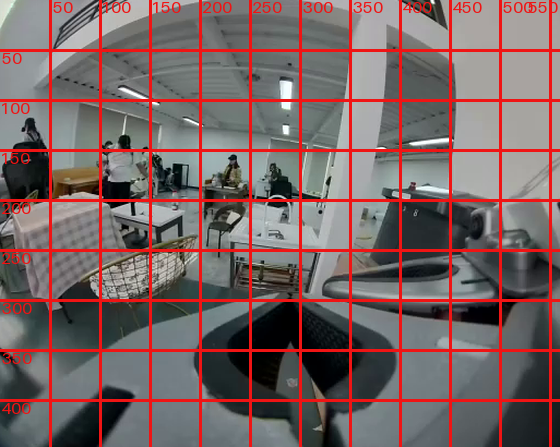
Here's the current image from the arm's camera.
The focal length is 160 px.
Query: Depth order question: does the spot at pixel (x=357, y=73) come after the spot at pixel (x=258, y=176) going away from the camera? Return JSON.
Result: {"result": false}
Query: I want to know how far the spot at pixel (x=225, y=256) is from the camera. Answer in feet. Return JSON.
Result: {"result_ft": 7.8}
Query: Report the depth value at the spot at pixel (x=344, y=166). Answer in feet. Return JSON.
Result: {"result_ft": 3.3}
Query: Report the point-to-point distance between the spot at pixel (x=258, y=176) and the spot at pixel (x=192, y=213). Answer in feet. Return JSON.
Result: {"result_ft": 8.0}
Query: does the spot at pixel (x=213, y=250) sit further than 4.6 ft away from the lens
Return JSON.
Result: {"result": true}
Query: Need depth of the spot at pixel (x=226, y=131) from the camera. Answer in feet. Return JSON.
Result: {"result_ft": 16.1}
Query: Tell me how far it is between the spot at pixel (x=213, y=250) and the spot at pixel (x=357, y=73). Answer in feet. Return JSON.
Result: {"result_ft": 8.8}
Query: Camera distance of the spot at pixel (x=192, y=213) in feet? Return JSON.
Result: {"result_ft": 12.5}
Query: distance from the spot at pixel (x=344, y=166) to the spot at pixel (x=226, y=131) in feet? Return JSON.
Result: {"result_ft": 17.2}
